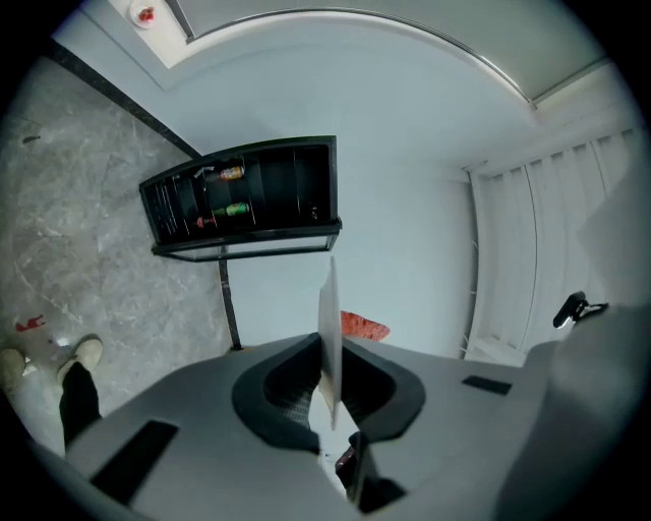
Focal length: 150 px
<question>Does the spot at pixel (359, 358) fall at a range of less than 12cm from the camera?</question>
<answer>yes</answer>
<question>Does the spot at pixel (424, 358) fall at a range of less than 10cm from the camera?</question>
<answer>yes</answer>
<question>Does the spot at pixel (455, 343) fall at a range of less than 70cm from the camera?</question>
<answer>no</answer>
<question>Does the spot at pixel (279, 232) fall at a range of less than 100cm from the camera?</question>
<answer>yes</answer>
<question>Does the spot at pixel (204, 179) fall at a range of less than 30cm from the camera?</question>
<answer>no</answer>
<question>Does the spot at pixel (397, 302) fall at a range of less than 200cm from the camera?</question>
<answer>yes</answer>
